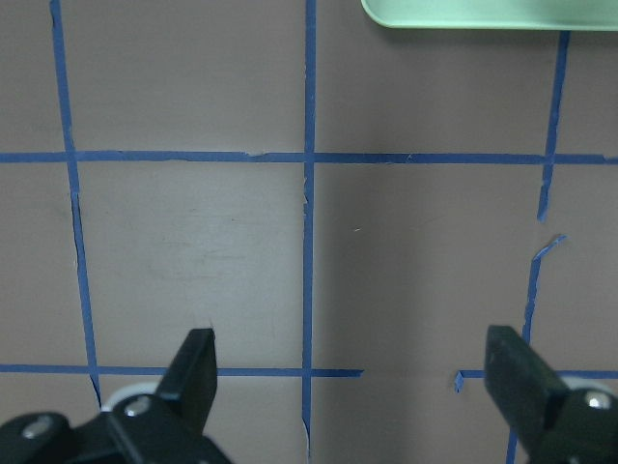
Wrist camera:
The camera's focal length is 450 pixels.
1. sideways move needed to align with the mint-green rectangular tray @ (561, 14) (inches)? Positive means left.
-8.1
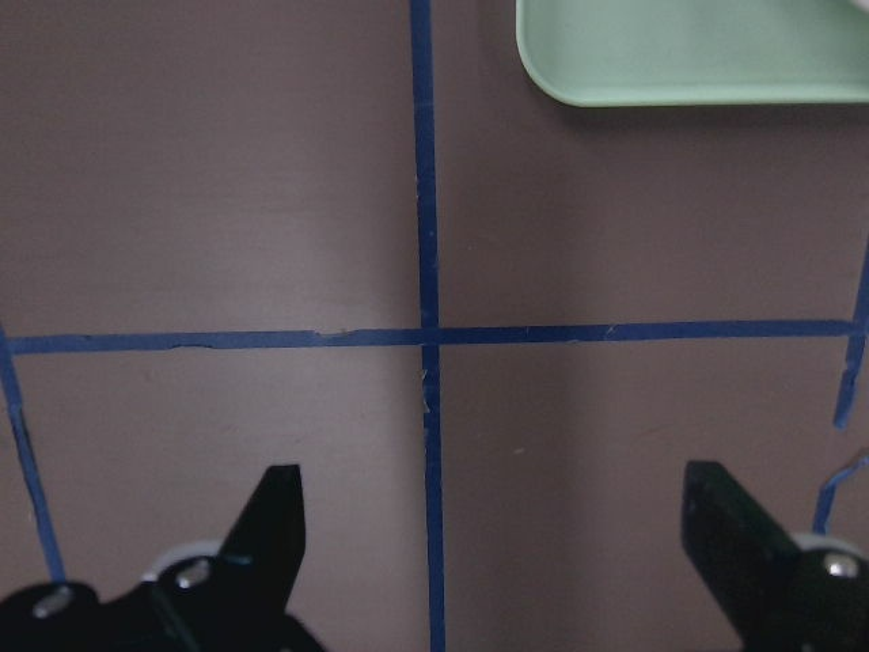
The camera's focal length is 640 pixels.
2. sideways move needed to align with the mint-green rectangular tray @ (595, 53) (inches)? Positive means left.
-1.9
